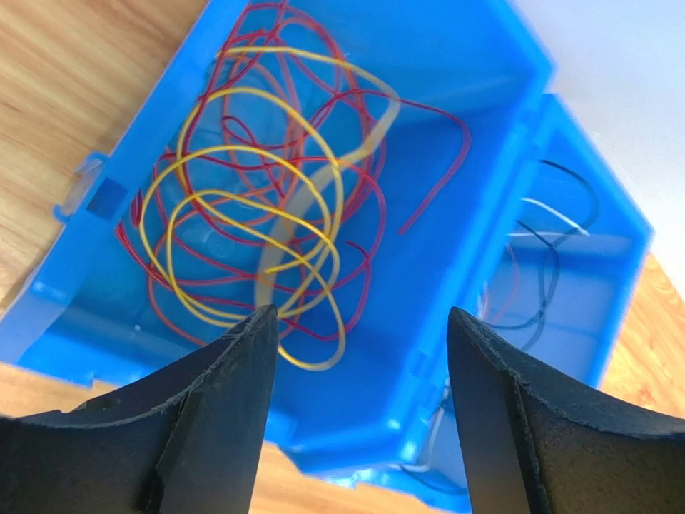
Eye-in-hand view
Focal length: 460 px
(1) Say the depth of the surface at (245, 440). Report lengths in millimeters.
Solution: about 110 mm
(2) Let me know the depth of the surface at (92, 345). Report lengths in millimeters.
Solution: about 191 mm
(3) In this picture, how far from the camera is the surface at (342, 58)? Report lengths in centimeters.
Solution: about 28.9 cm
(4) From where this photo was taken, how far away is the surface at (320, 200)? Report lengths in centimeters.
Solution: about 28.8 cm
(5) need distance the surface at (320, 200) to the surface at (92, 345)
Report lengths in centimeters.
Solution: about 14.9 cm
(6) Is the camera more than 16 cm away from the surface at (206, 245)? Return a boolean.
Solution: true
